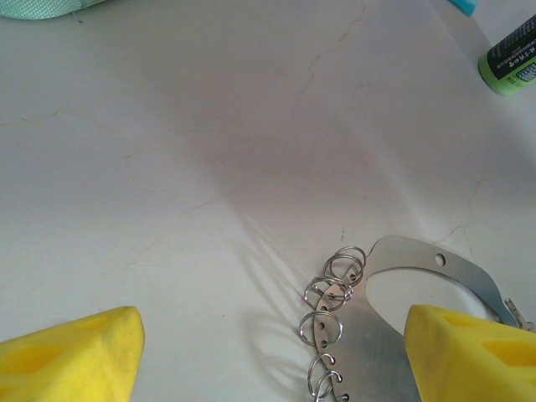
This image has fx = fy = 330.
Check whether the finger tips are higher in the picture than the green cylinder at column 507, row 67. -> No.
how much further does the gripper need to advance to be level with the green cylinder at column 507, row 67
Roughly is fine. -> I'd say 26 centimetres.
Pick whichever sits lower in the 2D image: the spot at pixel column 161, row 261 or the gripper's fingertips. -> The gripper's fingertips are lower in the 2D image.
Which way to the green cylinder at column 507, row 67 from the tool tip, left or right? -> Should be right.
